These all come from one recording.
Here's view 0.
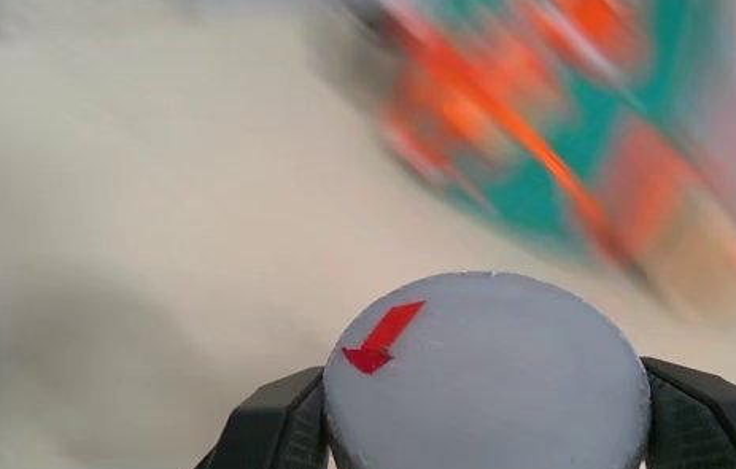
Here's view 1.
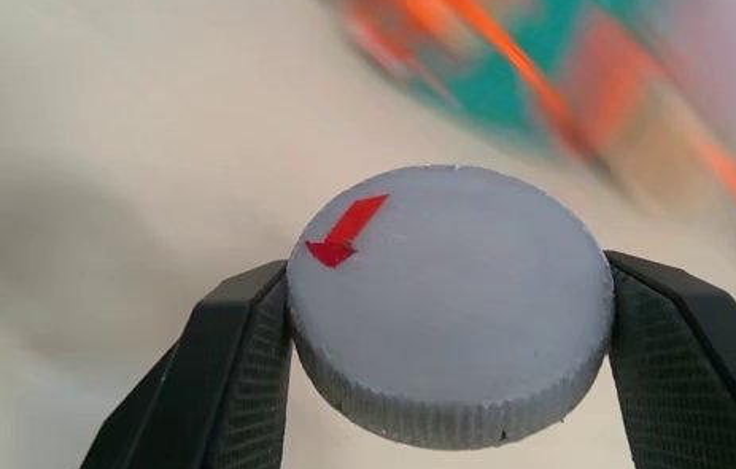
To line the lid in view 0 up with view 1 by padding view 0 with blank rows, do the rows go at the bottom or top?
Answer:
bottom
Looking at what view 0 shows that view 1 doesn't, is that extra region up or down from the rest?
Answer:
up
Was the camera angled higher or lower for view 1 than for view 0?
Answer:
lower
